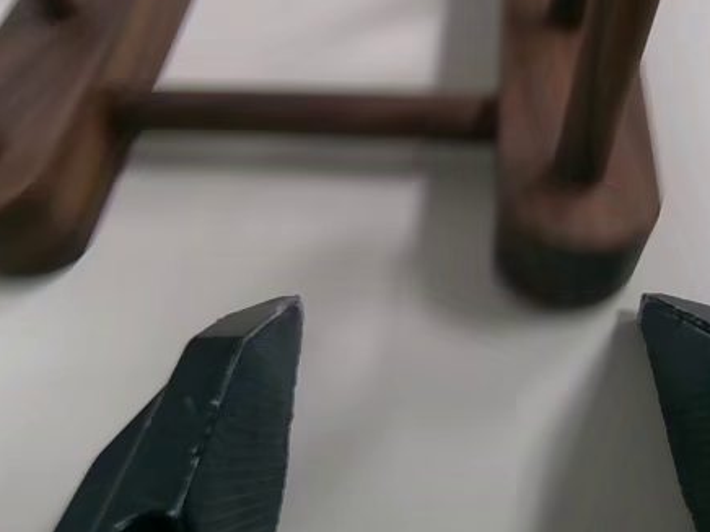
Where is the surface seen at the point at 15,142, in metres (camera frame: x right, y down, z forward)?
(-0.061, -0.023, 0.122)

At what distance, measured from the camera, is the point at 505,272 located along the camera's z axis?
0.11 meters

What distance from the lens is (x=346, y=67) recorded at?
0.14 metres

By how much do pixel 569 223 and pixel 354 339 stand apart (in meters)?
0.04

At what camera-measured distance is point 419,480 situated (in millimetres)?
94

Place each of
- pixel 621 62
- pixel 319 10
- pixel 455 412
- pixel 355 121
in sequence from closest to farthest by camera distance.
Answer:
pixel 621 62, pixel 455 412, pixel 355 121, pixel 319 10

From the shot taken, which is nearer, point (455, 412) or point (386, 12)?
point (455, 412)

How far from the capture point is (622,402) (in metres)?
0.10

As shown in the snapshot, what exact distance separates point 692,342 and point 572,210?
2.5cm

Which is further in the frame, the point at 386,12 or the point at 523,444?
the point at 386,12

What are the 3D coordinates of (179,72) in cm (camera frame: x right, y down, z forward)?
(-4.1, -4.5, 15.4)

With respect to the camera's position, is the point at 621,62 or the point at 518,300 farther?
the point at 518,300

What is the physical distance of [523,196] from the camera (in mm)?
98

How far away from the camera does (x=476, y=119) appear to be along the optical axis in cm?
12.2

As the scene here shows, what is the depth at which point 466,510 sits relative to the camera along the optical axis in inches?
3.59

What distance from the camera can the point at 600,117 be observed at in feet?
0.28

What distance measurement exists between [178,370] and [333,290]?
0.04 m

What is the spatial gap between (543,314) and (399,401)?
0.03 meters

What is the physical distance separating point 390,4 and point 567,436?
11.0 cm

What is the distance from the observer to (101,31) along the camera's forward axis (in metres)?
0.14

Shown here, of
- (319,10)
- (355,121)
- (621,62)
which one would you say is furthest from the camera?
(319,10)

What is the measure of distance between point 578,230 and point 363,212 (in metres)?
0.04

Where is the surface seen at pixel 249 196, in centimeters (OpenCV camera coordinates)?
(-2.0, -1.4, 12.8)
